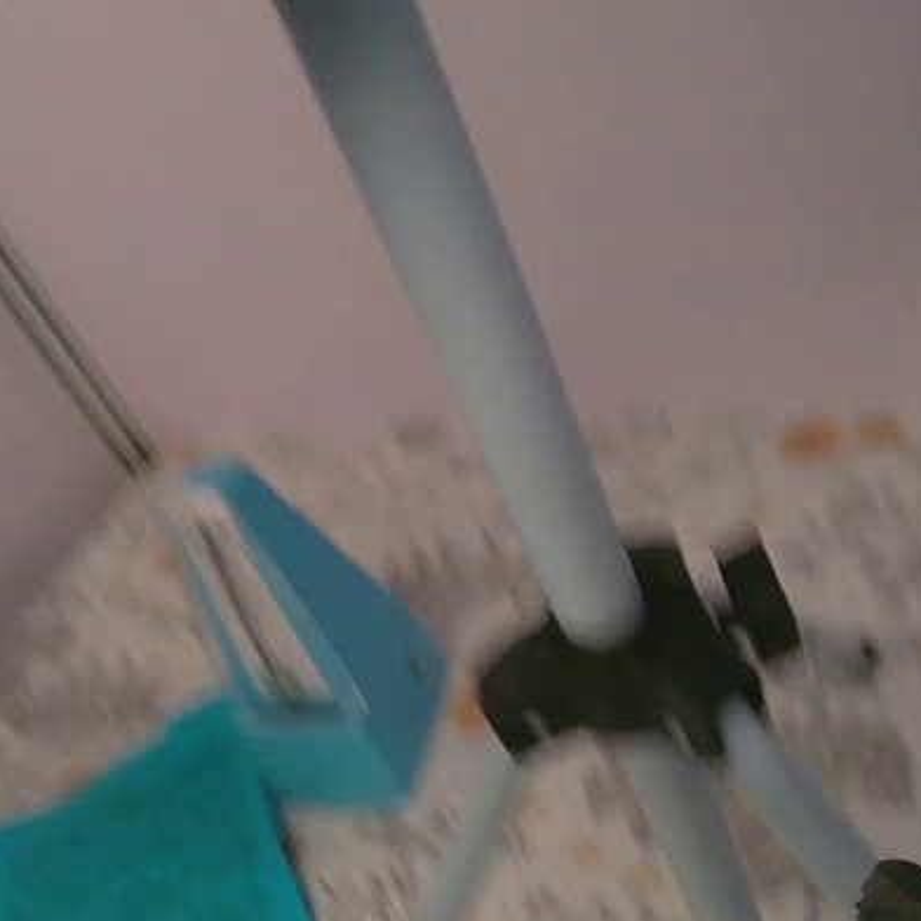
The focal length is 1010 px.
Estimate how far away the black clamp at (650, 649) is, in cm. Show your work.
Real size ≈ 6.5 cm
Edges: (506, 649), (800, 649)
Size in the image = 800 - 506 = 294 px
Depth = focal length × real size / size in the image = 1010 × 6.5 / 294 = 22.3 cm
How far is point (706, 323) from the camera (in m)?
0.643
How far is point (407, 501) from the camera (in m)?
0.761
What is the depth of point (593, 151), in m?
0.591
